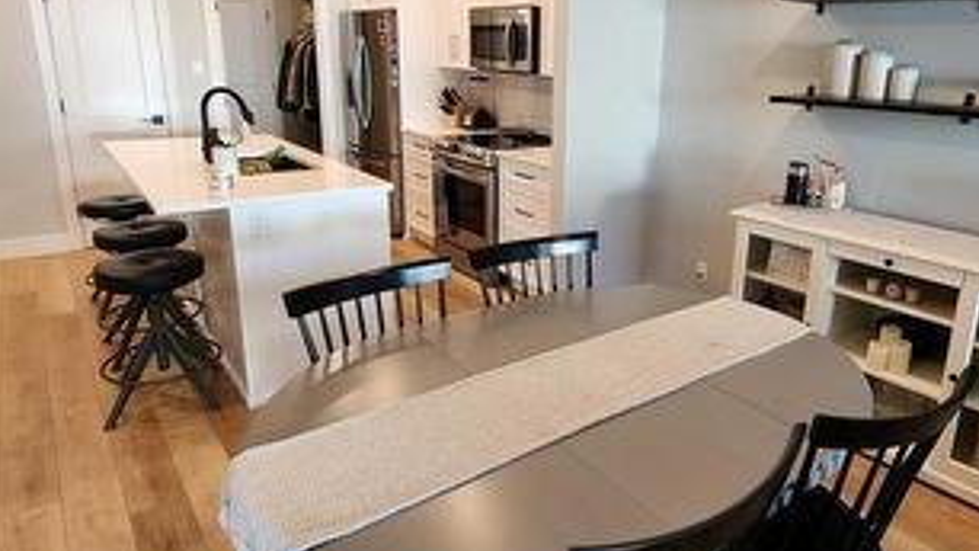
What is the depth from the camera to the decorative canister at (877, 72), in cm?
261.9
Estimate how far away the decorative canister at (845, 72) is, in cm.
269.1
